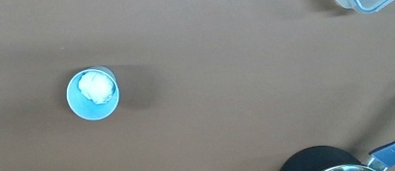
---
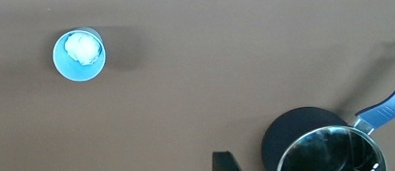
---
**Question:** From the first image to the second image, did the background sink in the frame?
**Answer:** No.

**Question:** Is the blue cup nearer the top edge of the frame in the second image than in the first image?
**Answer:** Yes.

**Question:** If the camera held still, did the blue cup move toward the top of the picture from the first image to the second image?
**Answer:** Yes.

